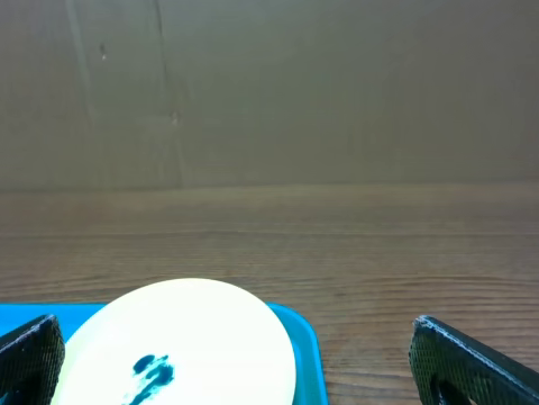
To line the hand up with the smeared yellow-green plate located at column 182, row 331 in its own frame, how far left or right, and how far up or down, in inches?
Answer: Left 1.9 in and down 6.5 in.
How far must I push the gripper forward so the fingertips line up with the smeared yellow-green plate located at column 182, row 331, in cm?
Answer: 17.2 cm.
